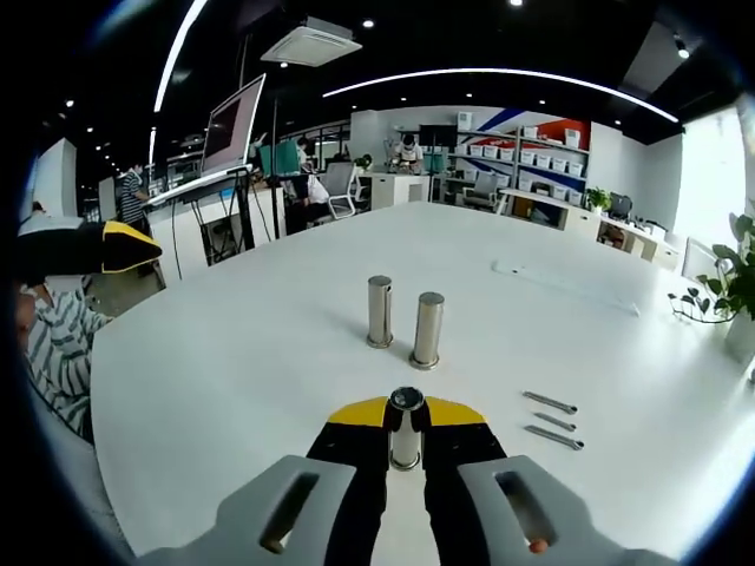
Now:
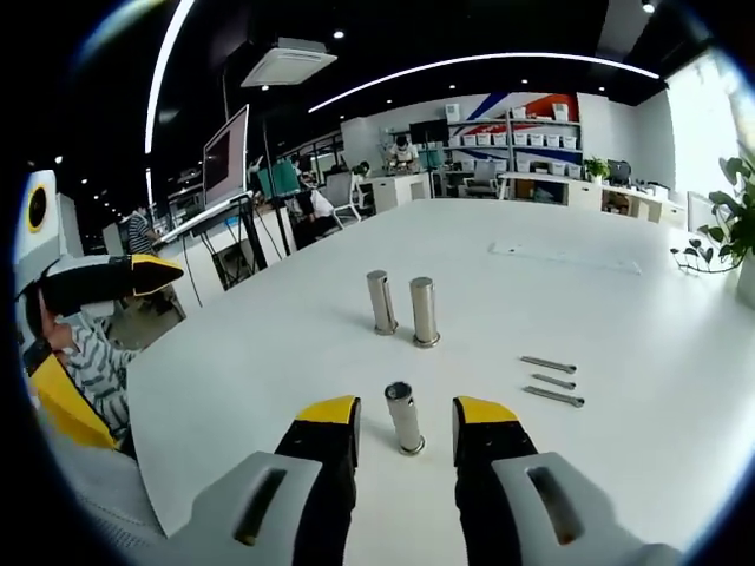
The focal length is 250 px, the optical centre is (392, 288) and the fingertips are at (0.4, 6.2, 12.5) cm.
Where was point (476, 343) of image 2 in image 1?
[477, 371]
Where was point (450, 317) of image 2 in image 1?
[451, 338]
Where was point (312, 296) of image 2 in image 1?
[300, 289]
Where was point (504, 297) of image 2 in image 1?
[507, 322]
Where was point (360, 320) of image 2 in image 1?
[353, 326]
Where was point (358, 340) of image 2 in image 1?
[349, 349]
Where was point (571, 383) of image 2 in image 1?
[572, 425]
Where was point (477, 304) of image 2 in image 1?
[479, 326]
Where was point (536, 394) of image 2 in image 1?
[537, 434]
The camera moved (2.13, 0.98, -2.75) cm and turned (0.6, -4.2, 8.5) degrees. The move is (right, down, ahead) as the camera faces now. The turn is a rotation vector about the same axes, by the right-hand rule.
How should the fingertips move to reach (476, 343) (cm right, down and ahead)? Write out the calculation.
Same point in image 1: (477, 371)
Lens distortion: too large to triangulate
Depth by eye ≈ 22.4 cm
Right of the camera ≈ 7.9 cm
Down from the camera ≈ 5.2 cm
From the fingertips = (right, down, depth) − fingertips = (7.9, 5.2, 22.4) − (0.4, 6.2, 12.5) = (7.5, -1.0, 9.9) cm
If I closed now, would that point be between the fingertips? no
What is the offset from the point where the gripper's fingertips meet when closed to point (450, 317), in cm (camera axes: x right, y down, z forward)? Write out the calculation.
Same point in image 1: (451, 338)
Lens distortion: small
Corrected for the turn = (451, 338) rotated by (-0.6, 4.2, -8.5) degrees = (478, 331)
Parallax in x = 478 − 450 = 28 px
Pixels from centre = 478 − 392 = 86 px
Depth = (focal length × move right − pixels from centre × move ahead) ÷ parallax = (250 × 2.13 − 86 × (-2.75)) ÷ 28 = (532.5 − (-236.5)) ÷ 28 = 769 ÷ 28 = 27.5 cm
Right of the camera = (x − centre x) × depth ÷ focal length = (450 − 392) × 27.5 ÷ 250 = 6.4 cm
Down from the camera = (y − centre y) × depth ÷ focal length = (317 − 288) × 27.5 ÷ 250 = 3.2 cm
From the fingertips = (right, down, depth) − fingertips = (6.4, 3.2, 27.5) − (0.4, 6.2, 12.5) = (6.0, -3.0, 15.0) cm
If I closed now, would that point be between the fingertips? no
